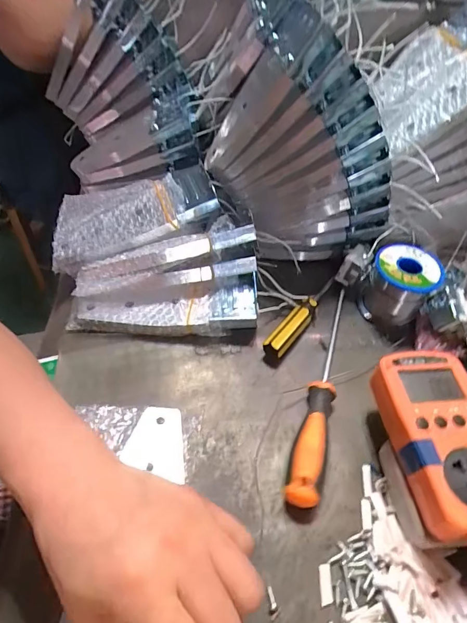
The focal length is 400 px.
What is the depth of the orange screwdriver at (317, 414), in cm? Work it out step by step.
Opposite edges: (343, 287), (308, 509)
True size parallel to the image plane ≈ 20.1 cm
Size in the image = √((343 - 308)² + (509 - 287)²) = 225 px
Depth = focal length × true size / size in the image = 400 × 20.1 / 225 = 35.7 cm
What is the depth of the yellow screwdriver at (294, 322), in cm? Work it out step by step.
Opposite edges: (332, 278), (265, 361)
True size parallel to the image plane ≈ 11.0 cm
Size in the image = √((332 - 265)² + (361 - 278)²) = 107 px
Depth = focal length × true size / size in the image = 400 × 11.0 / 107 = 41.1 cm
